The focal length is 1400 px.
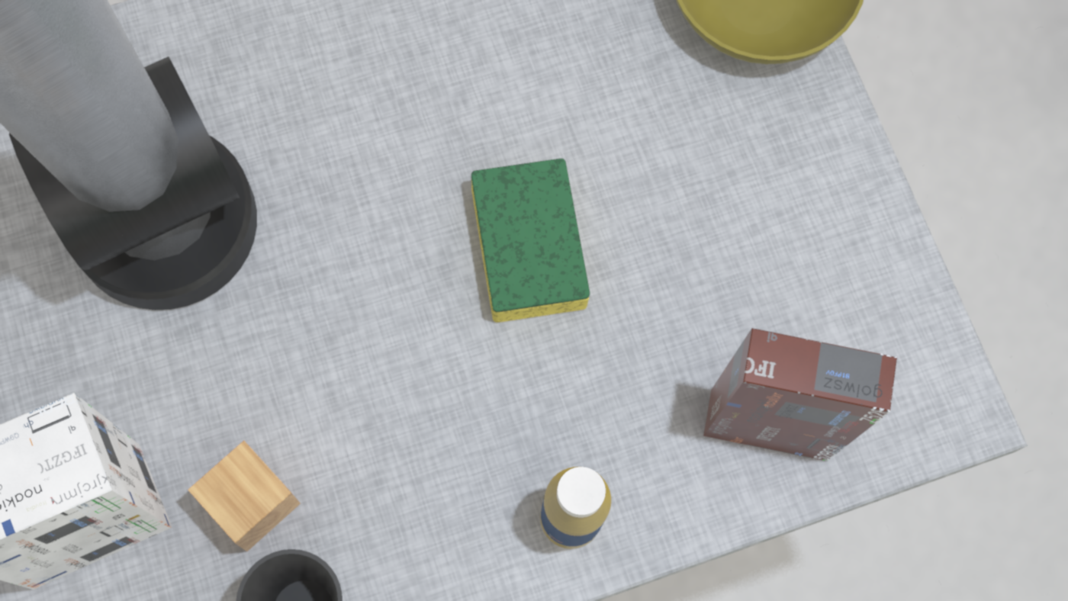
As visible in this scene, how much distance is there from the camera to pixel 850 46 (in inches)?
80.69

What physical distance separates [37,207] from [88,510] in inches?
11.95

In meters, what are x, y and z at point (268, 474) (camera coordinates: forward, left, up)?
(0.954, 0.180, -0.118)

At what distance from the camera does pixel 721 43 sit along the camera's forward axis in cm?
105.6

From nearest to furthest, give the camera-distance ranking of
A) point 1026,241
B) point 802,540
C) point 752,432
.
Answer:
point 752,432
point 802,540
point 1026,241

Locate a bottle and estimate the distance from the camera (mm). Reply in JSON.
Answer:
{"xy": [574, 507], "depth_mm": 881}

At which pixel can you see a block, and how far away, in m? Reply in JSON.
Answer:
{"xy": [244, 496], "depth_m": 0.949}

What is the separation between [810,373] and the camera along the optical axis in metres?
0.86

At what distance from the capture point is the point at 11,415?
1.01 metres

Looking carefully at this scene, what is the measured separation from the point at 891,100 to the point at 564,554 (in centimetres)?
123.7

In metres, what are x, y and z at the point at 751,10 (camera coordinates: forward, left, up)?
(1.118, -0.173, 0.231)

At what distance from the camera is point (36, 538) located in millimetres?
857

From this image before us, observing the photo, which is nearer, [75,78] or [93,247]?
[75,78]

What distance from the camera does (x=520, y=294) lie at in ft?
3.32

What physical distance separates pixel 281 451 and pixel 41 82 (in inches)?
17.14

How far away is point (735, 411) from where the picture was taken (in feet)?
3.06

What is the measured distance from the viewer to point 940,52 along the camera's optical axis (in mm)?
2051

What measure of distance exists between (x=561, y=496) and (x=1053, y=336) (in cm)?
126.1
